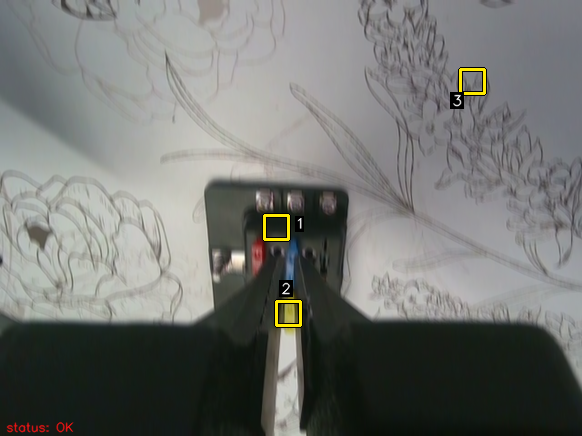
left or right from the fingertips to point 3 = right
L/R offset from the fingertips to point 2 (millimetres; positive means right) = +3
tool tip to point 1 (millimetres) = 24
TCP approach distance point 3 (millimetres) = 59
